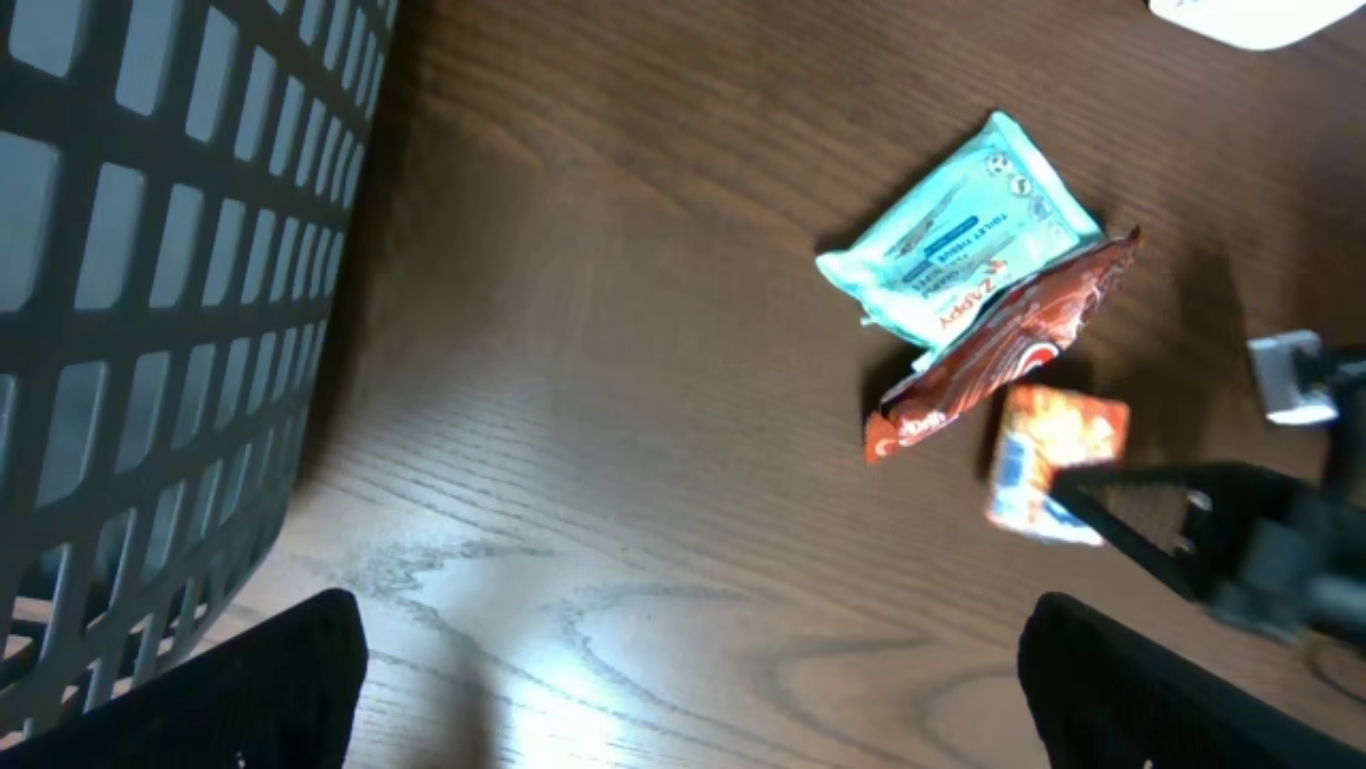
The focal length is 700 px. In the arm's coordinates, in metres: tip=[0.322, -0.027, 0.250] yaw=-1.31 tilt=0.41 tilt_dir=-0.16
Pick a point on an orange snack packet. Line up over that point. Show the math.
Orange snack packet: at (1063, 428)
Going straight down, the gripper lands at: (594, 408)
Error right in the picture ≈ 0.236 m
Error up in the picture ≈ -0.007 m
Picture right, in the arm's axes = (cos(yaw), sin(yaw)) = (cos(-1.31), sin(-1.31)) = (0.258, -0.966)
Picture up, in the arm's axes = (-sin(yaw), cos(yaw)) = (0.966, 0.258)
Move = error right × picture right + error up × picture up = 0.236 × (0.258, -0.966) + (-0.007) × (0.966, 0.258) = (0.054, -0.230) m
Goal = tip + move = (0.322, -0.027) + (0.054, -0.230) = (0.376, -0.257) m
Distance to move = √(0.054² + (-0.230)²) = 0.236 m
Lined up before moving (within 0.02 m)? 0.236 ≥ 0.02, so no
